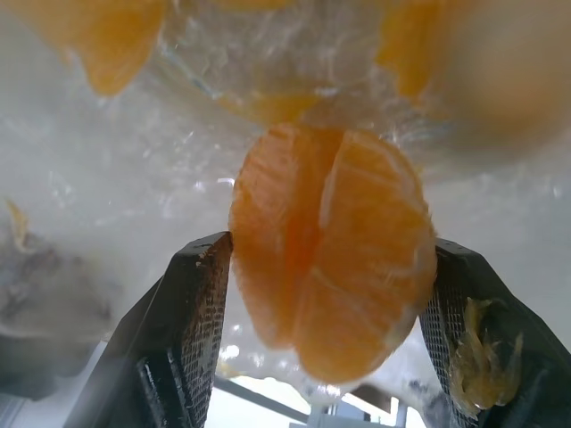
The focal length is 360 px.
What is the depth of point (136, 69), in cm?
8.3
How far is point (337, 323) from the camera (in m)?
0.081
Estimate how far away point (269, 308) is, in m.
0.092
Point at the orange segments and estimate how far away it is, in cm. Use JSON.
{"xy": [335, 250], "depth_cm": 7.8}
